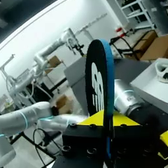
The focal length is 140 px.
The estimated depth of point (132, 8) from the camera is 4.380 metres.
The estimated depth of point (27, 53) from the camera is 4.614 metres.
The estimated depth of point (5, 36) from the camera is 4.277 metres.
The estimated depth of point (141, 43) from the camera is 2.509 metres.
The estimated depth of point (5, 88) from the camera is 4.772 metres.
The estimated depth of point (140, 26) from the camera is 4.424 metres.
